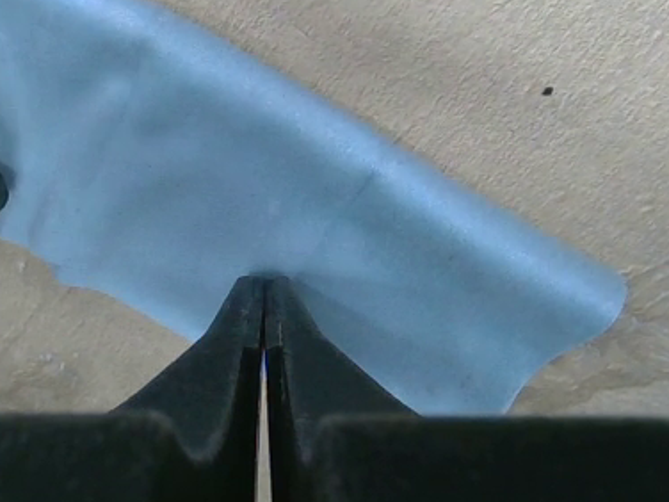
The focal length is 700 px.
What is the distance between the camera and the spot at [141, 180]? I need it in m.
0.145 meters
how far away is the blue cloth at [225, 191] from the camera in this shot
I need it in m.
0.143 meters
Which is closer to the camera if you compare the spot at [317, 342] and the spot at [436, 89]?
the spot at [317, 342]
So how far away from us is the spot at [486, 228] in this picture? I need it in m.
0.136 meters
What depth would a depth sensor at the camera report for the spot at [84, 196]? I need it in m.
0.150 meters
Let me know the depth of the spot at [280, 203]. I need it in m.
0.142 meters
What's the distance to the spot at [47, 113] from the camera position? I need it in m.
0.142 meters
